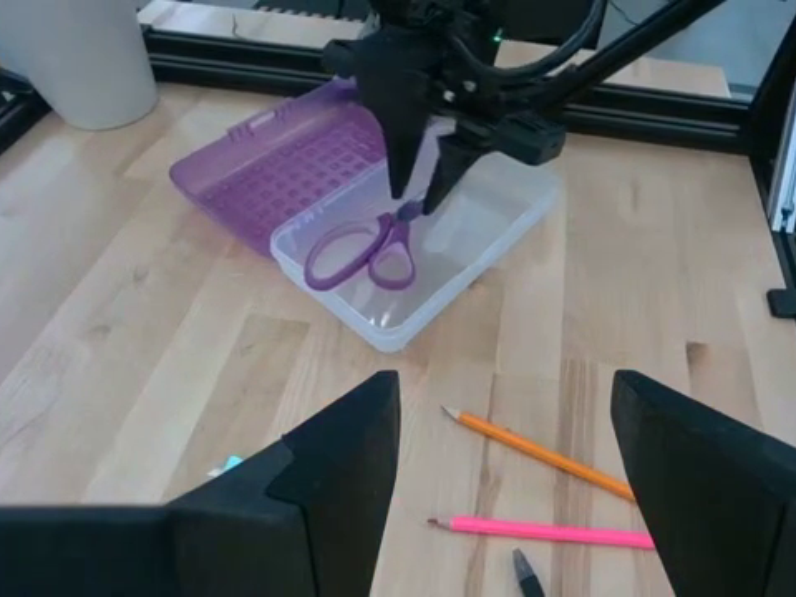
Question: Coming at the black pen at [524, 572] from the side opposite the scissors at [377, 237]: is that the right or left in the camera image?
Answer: Right

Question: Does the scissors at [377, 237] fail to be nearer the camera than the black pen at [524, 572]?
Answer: Yes

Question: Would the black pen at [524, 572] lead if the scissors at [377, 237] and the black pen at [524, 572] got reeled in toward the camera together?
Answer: Yes

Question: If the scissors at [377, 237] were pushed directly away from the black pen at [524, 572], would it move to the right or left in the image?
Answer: Left

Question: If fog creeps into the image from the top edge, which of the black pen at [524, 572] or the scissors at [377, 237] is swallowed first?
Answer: The scissors

